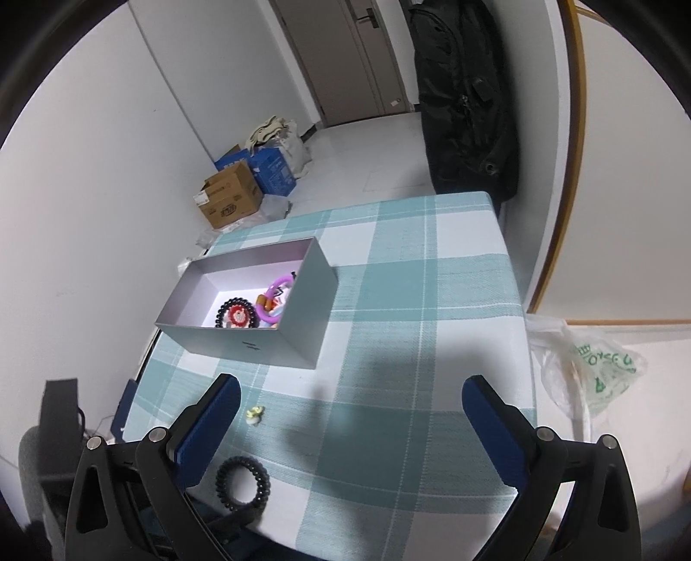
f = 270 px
| camera depth of pixel 156,193 | 34.4 inches |
| camera depth of pixel 263,351 | 8.1 inches |
| camera depth of pixel 202,200 | 40.4 inches |
| camera depth of pixel 446,212 | 11.3 inches |
| camera depth of pixel 564,239 | 11.2 inches |
| camera depth of pixel 255,221 | 43.2 inches |
